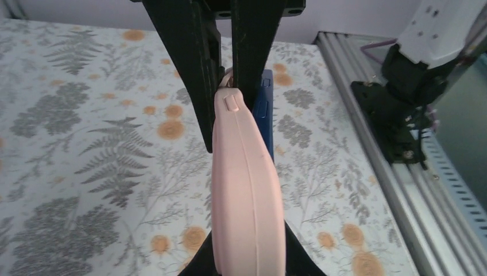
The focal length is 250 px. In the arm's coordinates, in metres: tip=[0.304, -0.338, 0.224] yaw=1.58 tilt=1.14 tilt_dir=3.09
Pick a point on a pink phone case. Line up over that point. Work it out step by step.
Pink phone case: at (247, 190)
Spot straight below the gripper: (249, 227)
Gap right in the image ≈ -0.005 m
Gap up in the image ≈ -0.006 m, after correcting for the viewing angle (in raw pixels, the point is above the landing spot)
Image right, in the arm's axes = (cos(yaw), sin(yaw)) = (cos(1.58), sin(1.58)) = (-0.009, 1.000)
Image up, in the arm's axes = (-sin(yaw), cos(yaw)) = (-1.000, -0.009)
Move = gap right × image right + gap up × image up = -0.005 × (-0.009, 1.000) + (-0.006) × (-1.000, -0.009) = (0.006, -0.005) m
Goal = tip + move = (0.304, -0.338) + (0.006, -0.005) = (0.310, -0.343) m
Distance to move = √(0.006² + (-0.005)²) = 0.008 m
Already lined up (within 0.02 m)? 0.008 < 0.02, so yes
